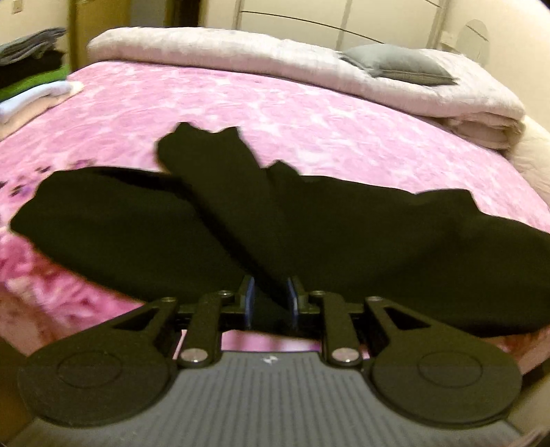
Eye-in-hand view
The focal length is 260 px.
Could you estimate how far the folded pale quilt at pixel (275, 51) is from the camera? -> Approx. 70.8 cm.
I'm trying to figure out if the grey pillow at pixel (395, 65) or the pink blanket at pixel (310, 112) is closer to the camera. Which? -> The pink blanket.
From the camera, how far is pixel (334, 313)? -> Approx. 8.4 cm.
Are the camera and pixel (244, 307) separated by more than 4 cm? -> Yes.
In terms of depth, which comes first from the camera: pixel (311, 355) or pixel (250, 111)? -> Pixel (311, 355).
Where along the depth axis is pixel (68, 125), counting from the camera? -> Approx. 36.6 cm.
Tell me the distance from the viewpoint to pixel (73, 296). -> Approx. 16.6 cm.
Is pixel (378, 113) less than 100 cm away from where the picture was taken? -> Yes.
